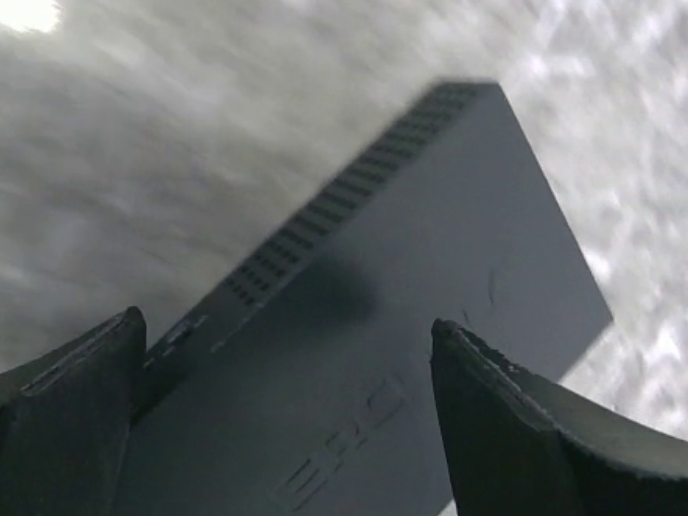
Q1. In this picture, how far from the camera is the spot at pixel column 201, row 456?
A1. 5.7 inches

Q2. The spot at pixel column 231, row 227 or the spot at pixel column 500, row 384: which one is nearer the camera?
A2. the spot at pixel column 500, row 384

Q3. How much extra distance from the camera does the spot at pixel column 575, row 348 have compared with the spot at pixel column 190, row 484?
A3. 2.1 inches

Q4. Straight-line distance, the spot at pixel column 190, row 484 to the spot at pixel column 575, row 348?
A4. 4.9 inches

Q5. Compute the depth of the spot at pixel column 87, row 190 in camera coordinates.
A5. 5.6 inches

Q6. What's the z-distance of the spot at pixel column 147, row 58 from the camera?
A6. 5.6 inches

